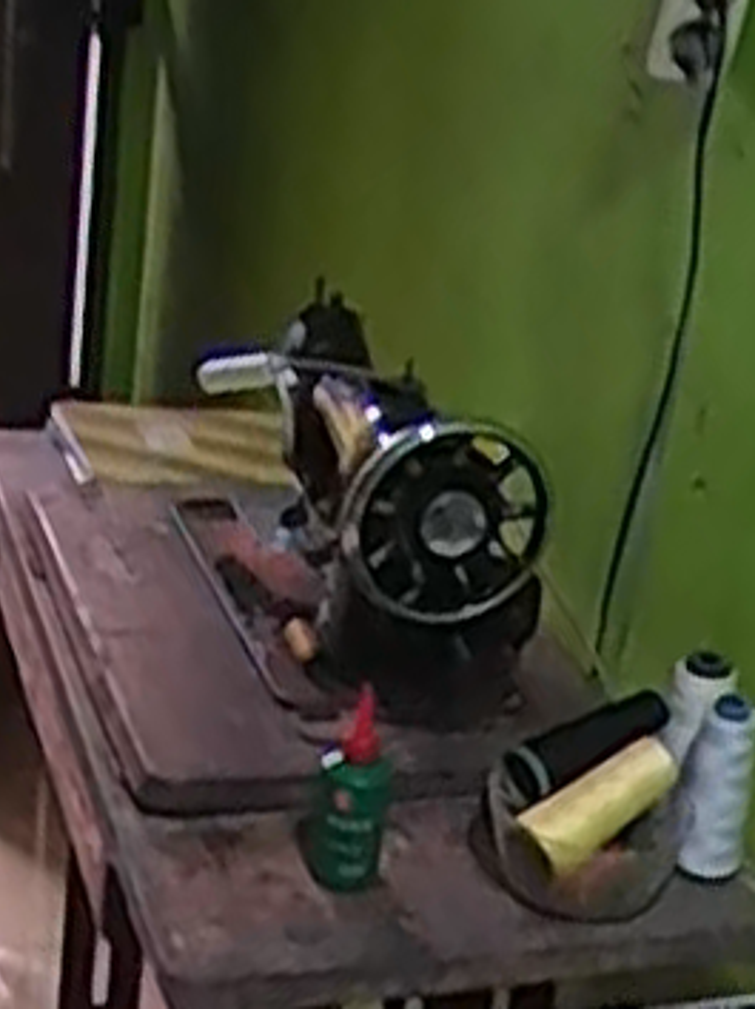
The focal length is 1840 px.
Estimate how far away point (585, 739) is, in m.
1.108
